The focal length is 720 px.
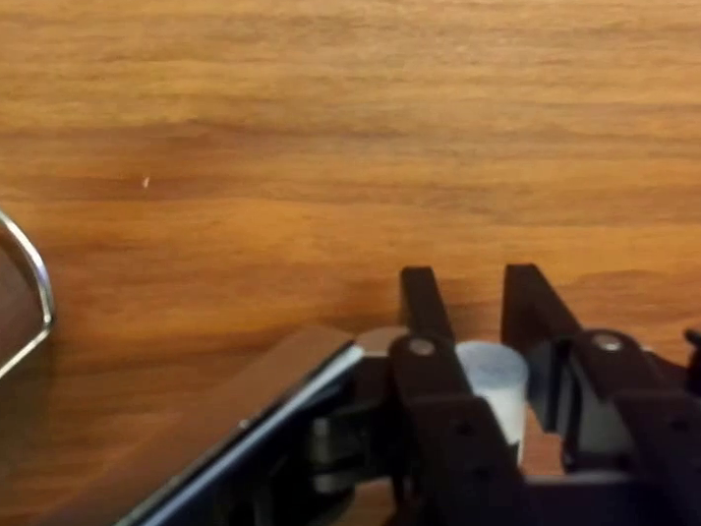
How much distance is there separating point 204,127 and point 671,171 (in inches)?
4.73

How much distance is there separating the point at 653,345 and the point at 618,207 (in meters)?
0.039

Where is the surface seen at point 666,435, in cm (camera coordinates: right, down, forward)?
(4.2, 2.3, 9.6)

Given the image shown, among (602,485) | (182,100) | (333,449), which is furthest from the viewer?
(182,100)

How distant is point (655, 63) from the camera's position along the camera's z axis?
18.2cm

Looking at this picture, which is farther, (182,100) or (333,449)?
(182,100)

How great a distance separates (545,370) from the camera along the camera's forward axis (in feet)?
0.462

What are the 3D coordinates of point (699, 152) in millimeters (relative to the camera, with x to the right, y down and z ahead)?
(91, -29, 187)

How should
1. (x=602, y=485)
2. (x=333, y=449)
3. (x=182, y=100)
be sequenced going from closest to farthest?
1. (x=602, y=485)
2. (x=333, y=449)
3. (x=182, y=100)

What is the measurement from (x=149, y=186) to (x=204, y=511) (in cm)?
10.0

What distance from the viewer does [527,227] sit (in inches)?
7.30

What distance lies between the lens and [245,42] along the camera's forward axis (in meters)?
0.171

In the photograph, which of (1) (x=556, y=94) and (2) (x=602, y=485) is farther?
(1) (x=556, y=94)

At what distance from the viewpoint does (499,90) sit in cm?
17.9

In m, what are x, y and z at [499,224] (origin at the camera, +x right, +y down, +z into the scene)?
(0.038, -0.010, 0.185)

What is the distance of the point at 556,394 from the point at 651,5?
105 millimetres

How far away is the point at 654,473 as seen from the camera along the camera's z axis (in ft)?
0.295

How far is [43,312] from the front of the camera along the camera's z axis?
177 millimetres

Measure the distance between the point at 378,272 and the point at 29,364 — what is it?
0.089 m

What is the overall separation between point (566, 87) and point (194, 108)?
9.3 cm

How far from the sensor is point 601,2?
178 mm

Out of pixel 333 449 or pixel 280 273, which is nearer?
pixel 333 449

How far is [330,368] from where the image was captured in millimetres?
120
